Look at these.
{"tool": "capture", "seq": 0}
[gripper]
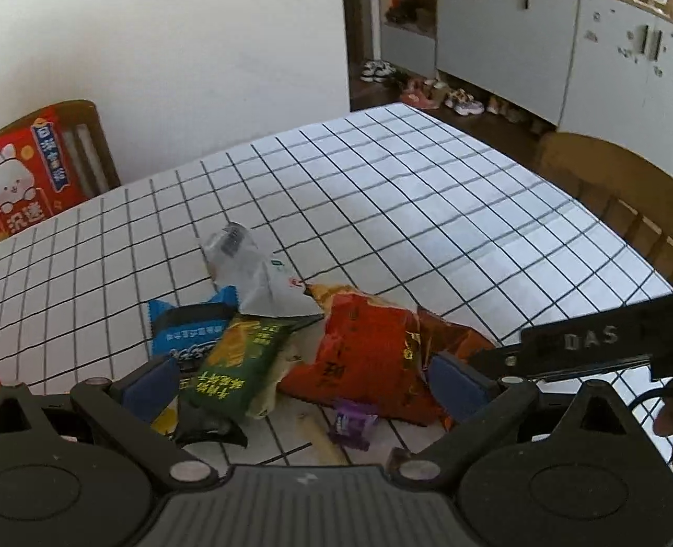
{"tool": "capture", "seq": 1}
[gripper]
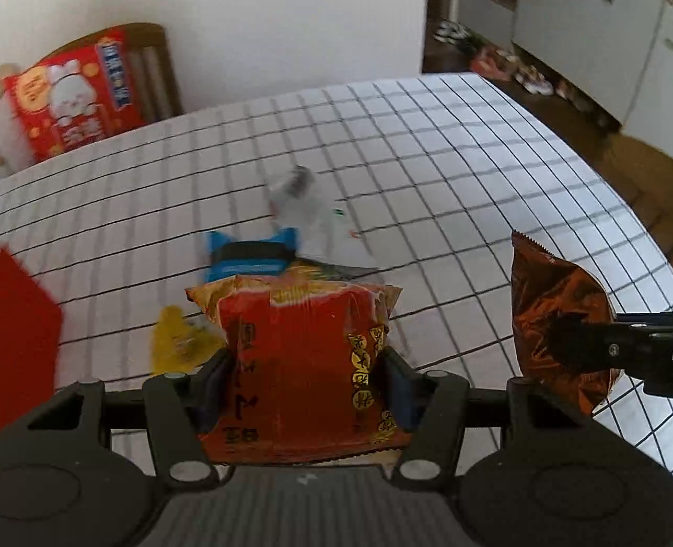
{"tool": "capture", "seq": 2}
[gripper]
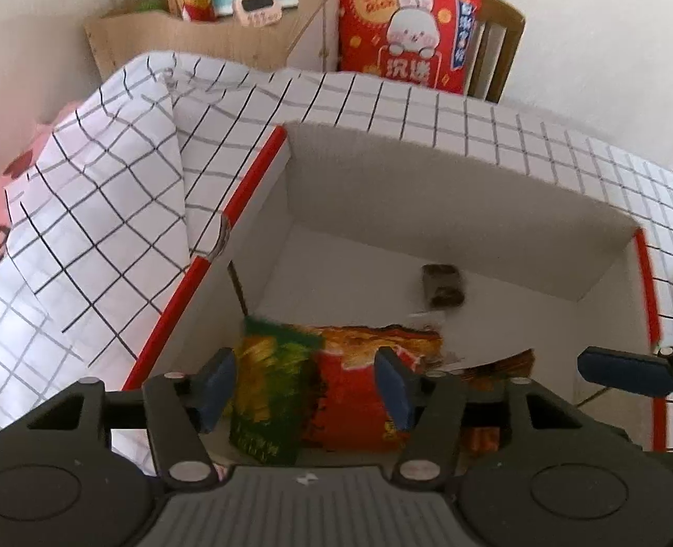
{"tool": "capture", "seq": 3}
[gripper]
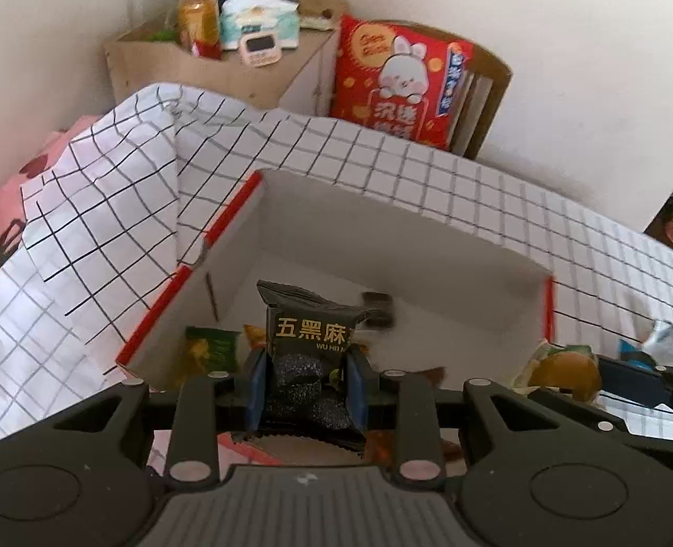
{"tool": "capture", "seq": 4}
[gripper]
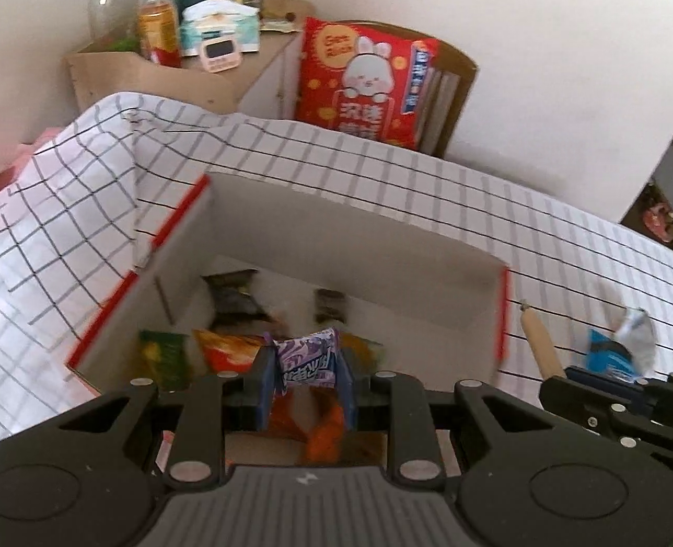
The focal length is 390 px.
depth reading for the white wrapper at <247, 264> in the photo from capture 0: 0.32 m
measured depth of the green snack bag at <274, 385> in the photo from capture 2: 0.20 m
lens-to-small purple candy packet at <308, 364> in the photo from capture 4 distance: 0.14 m
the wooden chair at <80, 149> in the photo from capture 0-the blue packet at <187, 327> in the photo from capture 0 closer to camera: The blue packet
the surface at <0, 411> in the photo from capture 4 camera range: 0.24 m
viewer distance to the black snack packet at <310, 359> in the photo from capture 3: 0.15 m
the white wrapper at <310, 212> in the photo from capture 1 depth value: 0.33 m
